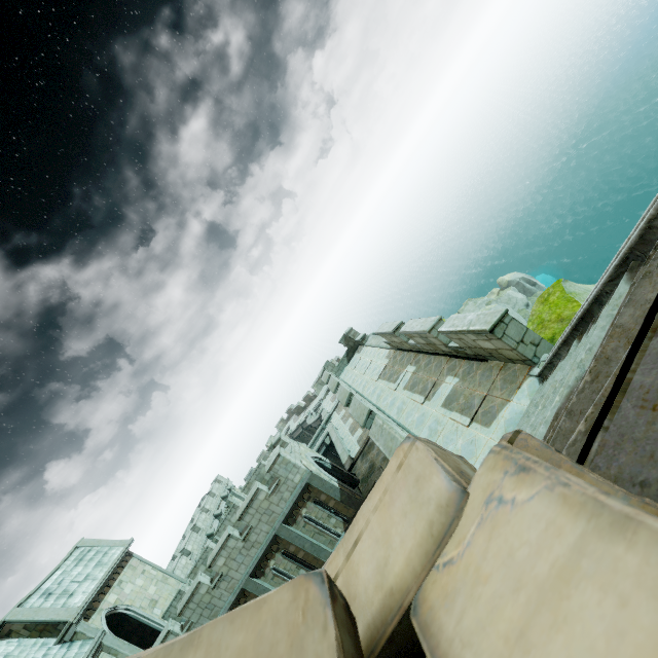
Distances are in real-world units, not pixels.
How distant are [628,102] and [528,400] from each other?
319ft

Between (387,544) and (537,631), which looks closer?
(537,631)

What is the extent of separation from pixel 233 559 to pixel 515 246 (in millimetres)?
76809

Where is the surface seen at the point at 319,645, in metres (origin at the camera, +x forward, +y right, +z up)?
(0.54, -0.02, -0.52)

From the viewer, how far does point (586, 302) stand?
3.82 metres

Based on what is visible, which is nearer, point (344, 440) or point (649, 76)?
point (344, 440)

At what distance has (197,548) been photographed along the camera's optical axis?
27.2 meters

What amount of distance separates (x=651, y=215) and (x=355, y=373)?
1778cm

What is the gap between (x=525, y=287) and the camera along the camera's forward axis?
43.4 meters

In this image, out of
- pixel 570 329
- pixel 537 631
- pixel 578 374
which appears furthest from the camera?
pixel 570 329

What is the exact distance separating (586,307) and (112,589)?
92.1ft

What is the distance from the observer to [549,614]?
41 cm

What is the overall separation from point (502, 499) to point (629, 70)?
115 meters

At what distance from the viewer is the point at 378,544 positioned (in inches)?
30.7

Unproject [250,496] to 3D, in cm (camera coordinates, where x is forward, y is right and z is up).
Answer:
(1788, -427, -908)

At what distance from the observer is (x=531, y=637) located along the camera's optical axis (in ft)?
1.34

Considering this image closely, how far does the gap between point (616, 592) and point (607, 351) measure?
2.12 metres

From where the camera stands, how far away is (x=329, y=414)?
1501 inches

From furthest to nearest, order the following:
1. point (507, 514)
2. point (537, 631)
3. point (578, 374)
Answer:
1. point (578, 374)
2. point (507, 514)
3. point (537, 631)

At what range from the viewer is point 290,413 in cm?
6000

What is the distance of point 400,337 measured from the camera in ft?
42.5

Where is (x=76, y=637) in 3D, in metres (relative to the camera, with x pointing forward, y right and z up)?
(16.77, -12.86, -15.74)

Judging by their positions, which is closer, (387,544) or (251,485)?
(387,544)
